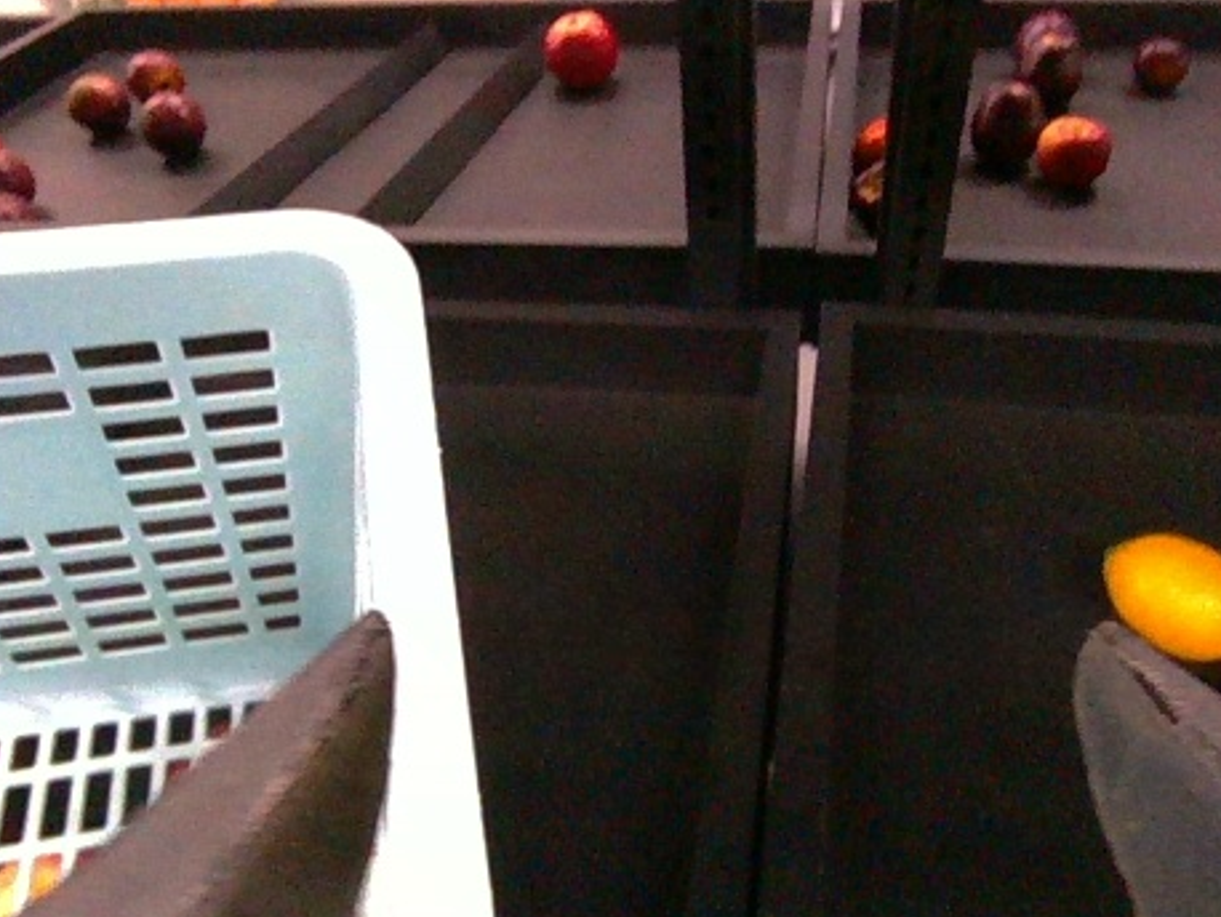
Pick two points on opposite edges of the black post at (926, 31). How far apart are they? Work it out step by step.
Actual size: about 5.6 cm
Opposite edges: (898, 29), (977, 37)
Size in the image = sqrt((977 - 898)^2 + (37 - 29)^2) = 79 px
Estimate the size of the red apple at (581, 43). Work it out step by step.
Actual size: about 10.0 cm
Opposite edges: (581, 11), (581, 89)
Size in the image = 89 - 11 = 78 px
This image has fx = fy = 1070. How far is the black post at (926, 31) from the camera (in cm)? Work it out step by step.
Depth = focal length * actual size / size in the image = 1070 * 5.6 / 79 = 75.8 cm
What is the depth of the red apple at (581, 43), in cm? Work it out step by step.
Depth = focal length * actual size / size in the image = 1070 * 10.0 / 78 = 137.2 cm
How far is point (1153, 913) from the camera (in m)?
0.09
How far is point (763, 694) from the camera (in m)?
0.57
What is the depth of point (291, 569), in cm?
43.4
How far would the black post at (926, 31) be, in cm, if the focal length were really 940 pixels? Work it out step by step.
Depth = focal length * actual size / size in the image = 940 * 5.6 / 79 = 66.6 cm
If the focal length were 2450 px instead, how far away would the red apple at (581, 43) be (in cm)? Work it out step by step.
Depth = focal length * actual size / size in the image = 2450 * 10.0 / 78 = 314.1 cm
